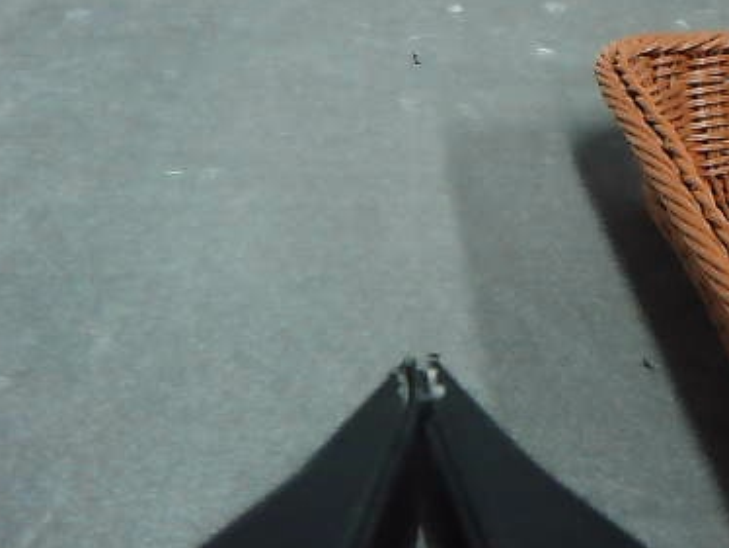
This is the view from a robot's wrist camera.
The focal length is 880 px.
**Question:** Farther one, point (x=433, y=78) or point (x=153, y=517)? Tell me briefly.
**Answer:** Of the two, point (x=433, y=78) and point (x=153, y=517), the farther is point (x=433, y=78).

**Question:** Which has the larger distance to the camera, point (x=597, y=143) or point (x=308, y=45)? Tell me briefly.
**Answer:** Comparing point (x=597, y=143) with point (x=308, y=45), the object at greater depth is point (x=308, y=45).

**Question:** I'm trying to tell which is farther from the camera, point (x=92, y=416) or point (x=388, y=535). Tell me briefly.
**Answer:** Between point (x=92, y=416) and point (x=388, y=535), the one lying at greater depth is point (x=92, y=416).

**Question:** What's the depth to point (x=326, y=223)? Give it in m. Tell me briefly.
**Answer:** Along the camera's viewing axis, point (x=326, y=223) is 0.366 m out.

